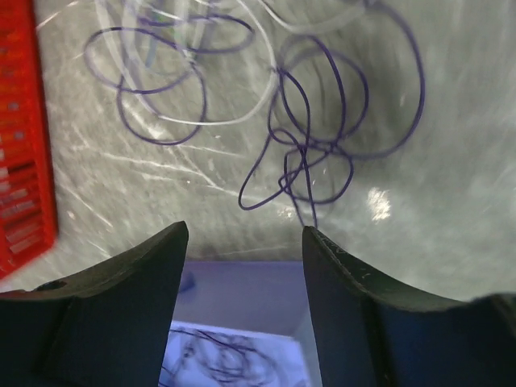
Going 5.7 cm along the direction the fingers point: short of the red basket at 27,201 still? Yep
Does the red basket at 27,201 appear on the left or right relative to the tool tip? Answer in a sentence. Aligning the TCP with the red basket at 27,201 requires a shift to the left.
